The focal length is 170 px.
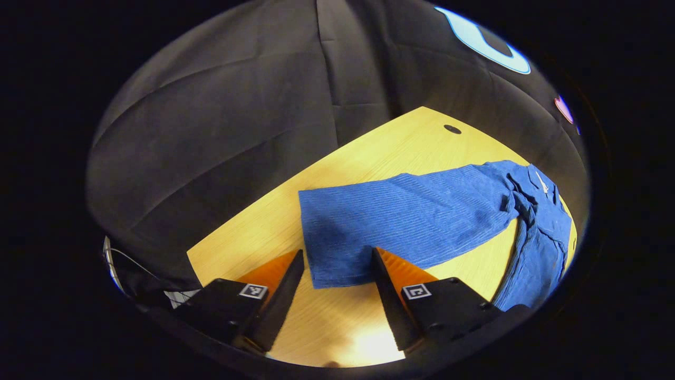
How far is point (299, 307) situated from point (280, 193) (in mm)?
160

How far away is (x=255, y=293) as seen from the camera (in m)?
0.07

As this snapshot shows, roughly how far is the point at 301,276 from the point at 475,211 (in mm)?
227

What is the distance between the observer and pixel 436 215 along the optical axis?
174mm

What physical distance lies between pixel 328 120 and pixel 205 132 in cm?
47.7

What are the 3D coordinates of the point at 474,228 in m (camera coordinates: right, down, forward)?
(0.168, 0.049, 0.152)

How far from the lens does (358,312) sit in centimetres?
11.0

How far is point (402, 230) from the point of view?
0.544 feet

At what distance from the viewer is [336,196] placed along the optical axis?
205mm

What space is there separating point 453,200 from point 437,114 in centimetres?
43.5

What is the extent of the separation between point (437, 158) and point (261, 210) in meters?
0.29

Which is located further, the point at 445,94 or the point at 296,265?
the point at 445,94

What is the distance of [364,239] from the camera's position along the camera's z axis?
0.16 meters

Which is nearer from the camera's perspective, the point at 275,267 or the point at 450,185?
the point at 275,267

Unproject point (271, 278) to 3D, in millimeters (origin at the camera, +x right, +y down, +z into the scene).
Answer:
(-42, 63, 91)

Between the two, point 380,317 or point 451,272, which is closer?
point 380,317

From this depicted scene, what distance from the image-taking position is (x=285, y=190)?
8.67 inches

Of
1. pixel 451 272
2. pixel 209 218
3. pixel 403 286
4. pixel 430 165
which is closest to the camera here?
pixel 403 286

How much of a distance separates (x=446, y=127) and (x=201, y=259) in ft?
1.95

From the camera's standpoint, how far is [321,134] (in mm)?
667

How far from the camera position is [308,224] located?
0.18 m

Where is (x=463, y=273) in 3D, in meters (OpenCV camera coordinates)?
(0.133, 0.096, 0.121)

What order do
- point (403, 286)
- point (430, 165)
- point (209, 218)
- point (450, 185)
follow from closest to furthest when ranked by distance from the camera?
point (403, 286)
point (450, 185)
point (430, 165)
point (209, 218)
